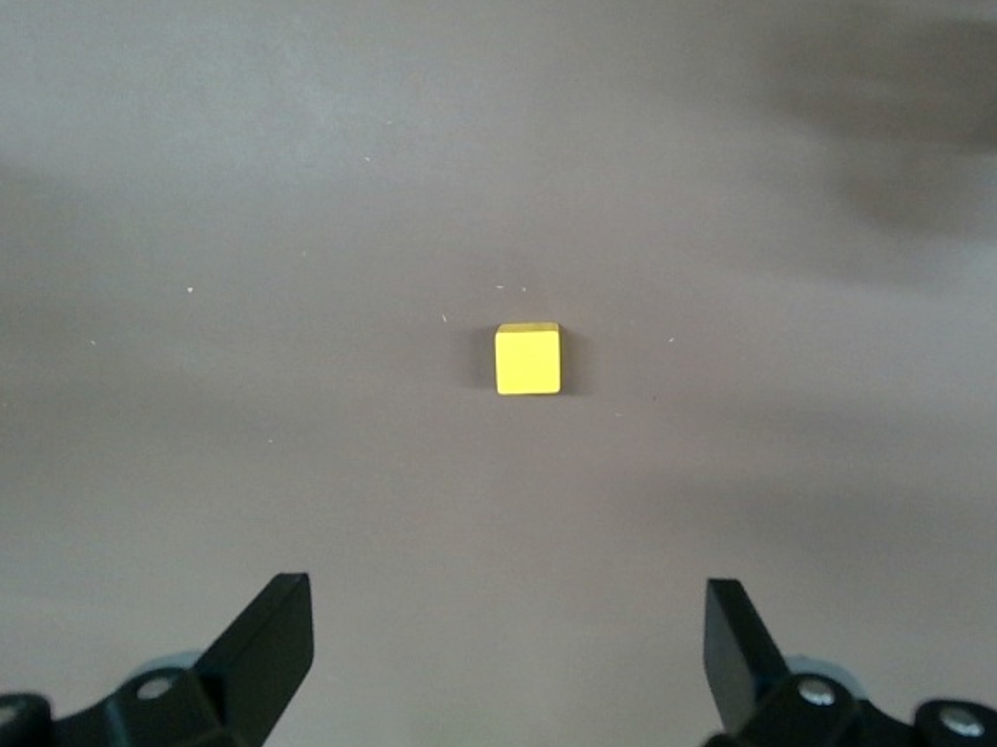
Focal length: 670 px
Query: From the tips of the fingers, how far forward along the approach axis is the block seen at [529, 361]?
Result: 35.8cm.
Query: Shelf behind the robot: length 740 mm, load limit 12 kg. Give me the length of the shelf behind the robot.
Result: The shelf behind the robot is 740 mm long.
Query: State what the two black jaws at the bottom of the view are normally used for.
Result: They are normally used for grasping and holding objects.
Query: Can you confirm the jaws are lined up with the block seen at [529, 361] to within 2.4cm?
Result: Yep.
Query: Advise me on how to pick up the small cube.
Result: Grip it gently by two opposite sides.
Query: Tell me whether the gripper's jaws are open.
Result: Yes, they're open.
